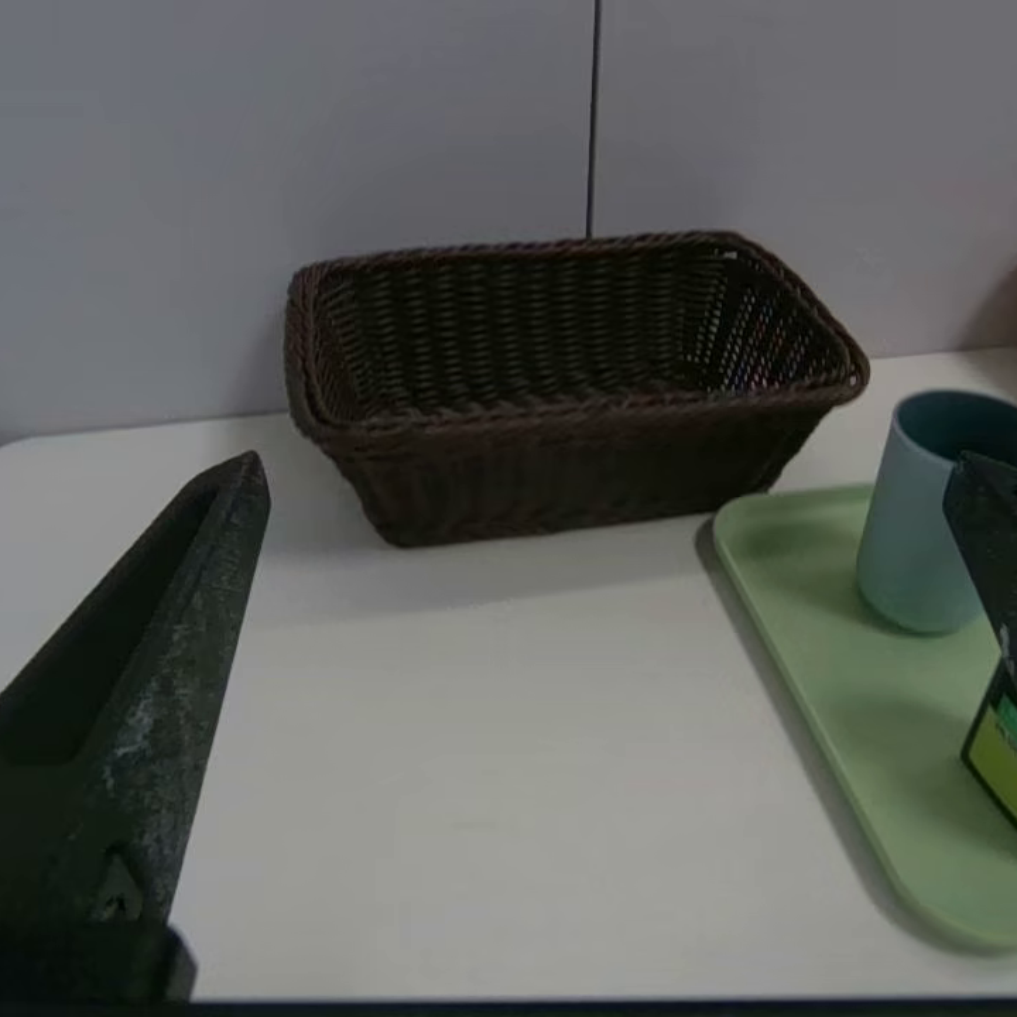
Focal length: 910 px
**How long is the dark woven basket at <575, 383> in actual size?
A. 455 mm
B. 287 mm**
B

